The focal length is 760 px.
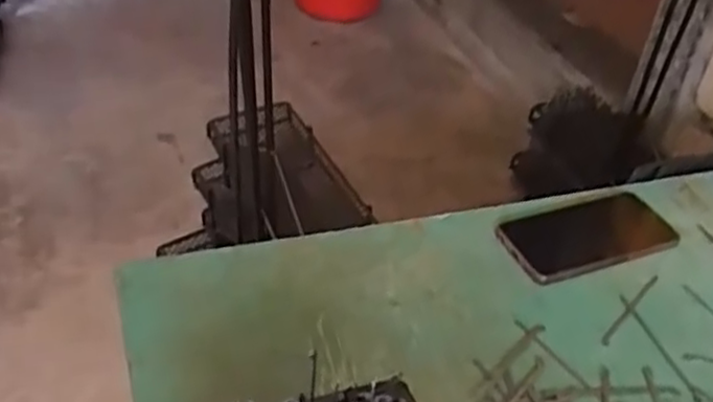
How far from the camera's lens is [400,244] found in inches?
26.38

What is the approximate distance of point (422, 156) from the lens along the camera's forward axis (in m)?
1.951

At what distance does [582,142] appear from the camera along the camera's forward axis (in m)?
1.722

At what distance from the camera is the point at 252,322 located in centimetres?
57.3

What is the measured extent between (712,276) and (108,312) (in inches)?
40.23

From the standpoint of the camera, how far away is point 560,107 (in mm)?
1647

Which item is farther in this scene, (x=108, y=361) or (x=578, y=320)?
(x=108, y=361)

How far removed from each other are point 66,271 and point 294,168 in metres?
0.476

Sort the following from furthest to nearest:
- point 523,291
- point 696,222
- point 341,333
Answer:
point 696,222 > point 523,291 > point 341,333

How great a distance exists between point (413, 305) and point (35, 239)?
1171mm

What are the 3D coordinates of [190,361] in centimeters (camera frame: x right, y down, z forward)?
(-11.9, 11.5, 54.1)

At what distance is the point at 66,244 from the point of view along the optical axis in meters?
1.546

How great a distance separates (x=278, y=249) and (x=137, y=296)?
0.122 metres

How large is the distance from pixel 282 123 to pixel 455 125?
2.314 feet

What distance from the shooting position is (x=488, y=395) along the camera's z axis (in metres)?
0.549

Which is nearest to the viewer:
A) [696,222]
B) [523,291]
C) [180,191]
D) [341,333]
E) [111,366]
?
[341,333]

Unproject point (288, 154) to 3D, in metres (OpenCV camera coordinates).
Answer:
(-0.123, -0.084, 1.360)

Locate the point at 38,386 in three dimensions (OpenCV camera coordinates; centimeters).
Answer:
(-52.3, 30.5, 124.2)

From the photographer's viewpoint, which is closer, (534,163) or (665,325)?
(665,325)

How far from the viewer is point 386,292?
0.624 m

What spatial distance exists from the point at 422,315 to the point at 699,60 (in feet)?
3.647

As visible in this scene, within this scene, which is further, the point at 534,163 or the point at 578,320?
the point at 534,163

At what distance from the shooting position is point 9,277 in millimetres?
1403
